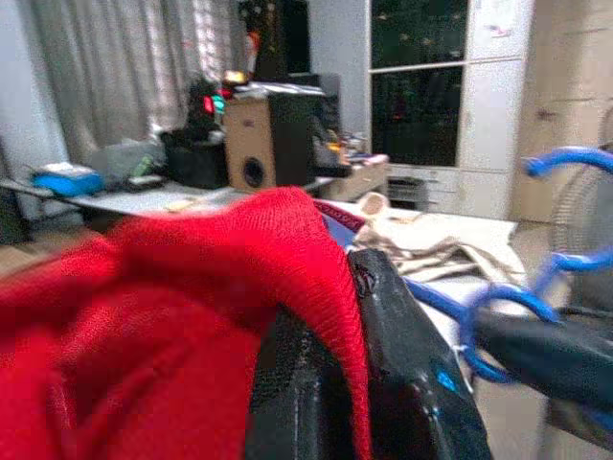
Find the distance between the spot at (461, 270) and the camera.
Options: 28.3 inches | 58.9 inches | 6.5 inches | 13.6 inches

28.3 inches

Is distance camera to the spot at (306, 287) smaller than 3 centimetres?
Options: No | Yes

No

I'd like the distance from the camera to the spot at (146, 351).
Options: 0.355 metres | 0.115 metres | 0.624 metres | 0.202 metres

0.115 metres

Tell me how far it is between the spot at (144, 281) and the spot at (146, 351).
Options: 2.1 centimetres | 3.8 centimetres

2.1 centimetres

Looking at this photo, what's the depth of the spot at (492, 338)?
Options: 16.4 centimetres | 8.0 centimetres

16.4 centimetres

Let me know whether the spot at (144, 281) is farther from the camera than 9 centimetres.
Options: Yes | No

Yes

